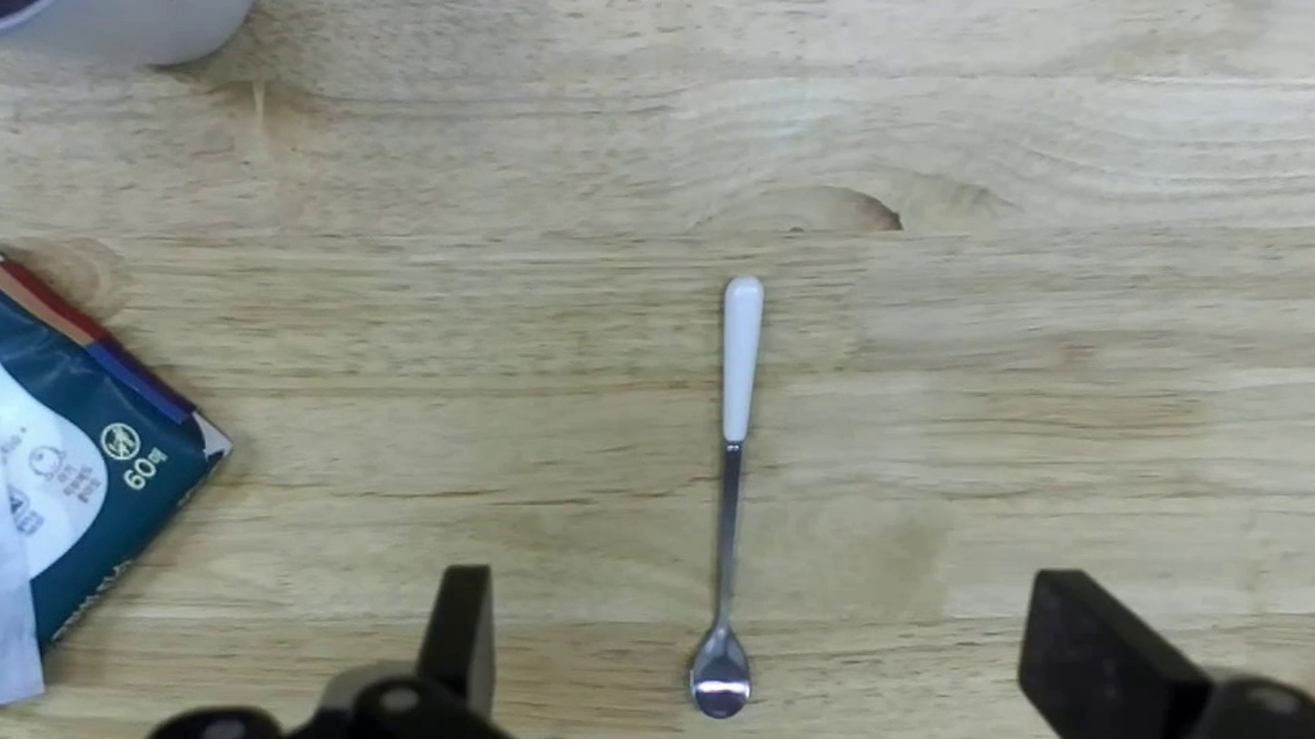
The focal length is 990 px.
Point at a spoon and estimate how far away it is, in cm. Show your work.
Pixel: (731, 496)
Opposite edges: (719, 719), (734, 278)
Span in pixels = √((734 − 719)² + (719 − 278)²) = 441 px
Real span ≈ 17.1 cm
Distance = focal length × real span / span in pixels = 990 × 17.1 / 441 = 38.4 cm
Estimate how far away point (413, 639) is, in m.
0.402
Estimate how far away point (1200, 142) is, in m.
0.348
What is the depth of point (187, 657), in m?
0.402
